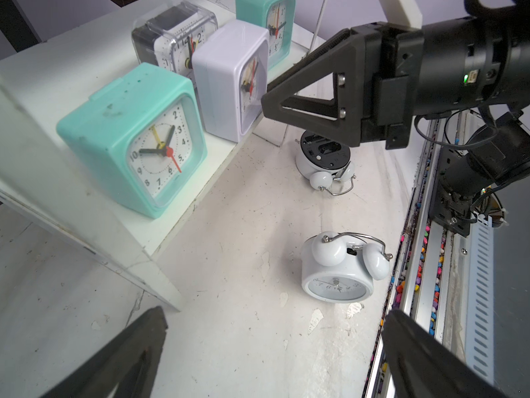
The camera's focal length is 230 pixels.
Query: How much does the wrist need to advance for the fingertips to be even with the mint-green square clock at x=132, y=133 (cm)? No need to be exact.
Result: 4 cm
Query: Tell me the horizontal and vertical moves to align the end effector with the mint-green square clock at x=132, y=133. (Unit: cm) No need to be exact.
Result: 6 cm to the left, then 7 cm up
